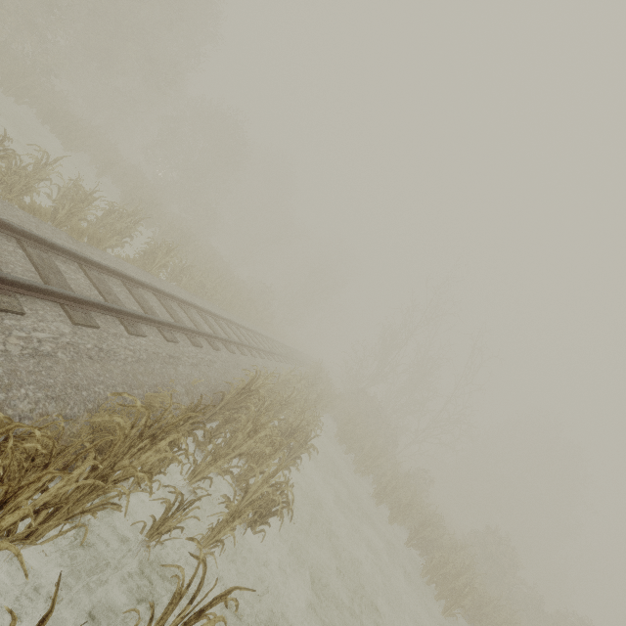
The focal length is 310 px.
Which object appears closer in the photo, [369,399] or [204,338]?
[204,338]

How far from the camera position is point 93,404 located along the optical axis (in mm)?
4289

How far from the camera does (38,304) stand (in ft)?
14.9

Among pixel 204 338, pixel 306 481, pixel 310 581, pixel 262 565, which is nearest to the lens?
pixel 262 565

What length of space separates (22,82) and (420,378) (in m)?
33.2

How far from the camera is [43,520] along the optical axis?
2.99m

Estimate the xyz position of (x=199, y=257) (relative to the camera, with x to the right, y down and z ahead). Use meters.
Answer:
(-7.33, -3.56, 20.14)

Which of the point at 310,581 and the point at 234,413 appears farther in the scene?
the point at 234,413

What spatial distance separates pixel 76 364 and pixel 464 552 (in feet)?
53.4

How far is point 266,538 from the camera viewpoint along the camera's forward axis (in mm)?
6680

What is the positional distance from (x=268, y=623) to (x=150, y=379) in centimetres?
451

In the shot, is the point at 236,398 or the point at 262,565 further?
the point at 236,398

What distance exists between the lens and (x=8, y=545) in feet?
6.90

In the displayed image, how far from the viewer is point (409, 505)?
1395 cm

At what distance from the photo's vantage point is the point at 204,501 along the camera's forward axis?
19.7 ft

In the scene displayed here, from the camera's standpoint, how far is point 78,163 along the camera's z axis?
17703 millimetres

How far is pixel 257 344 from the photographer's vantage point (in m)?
15.8

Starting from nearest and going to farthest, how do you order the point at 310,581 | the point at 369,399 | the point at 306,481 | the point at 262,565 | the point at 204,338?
the point at 262,565
the point at 310,581
the point at 204,338
the point at 306,481
the point at 369,399

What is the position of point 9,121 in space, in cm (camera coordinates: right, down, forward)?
(-1298, -817, 1338)
